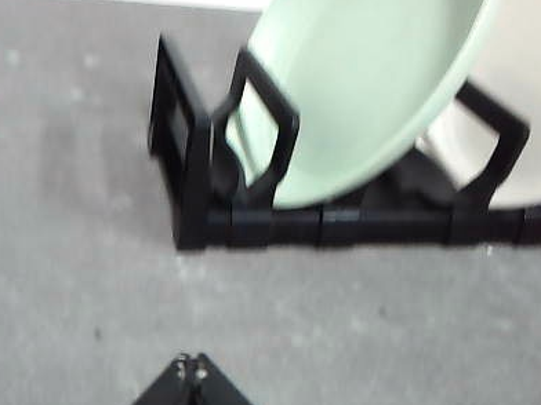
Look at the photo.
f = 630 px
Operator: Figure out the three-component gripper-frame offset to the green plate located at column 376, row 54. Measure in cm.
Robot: right: 10.4 cm; up: 5.0 cm; forward: 25.4 cm
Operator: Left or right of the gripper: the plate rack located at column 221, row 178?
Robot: right
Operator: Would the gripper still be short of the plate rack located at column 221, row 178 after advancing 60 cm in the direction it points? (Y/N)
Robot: N
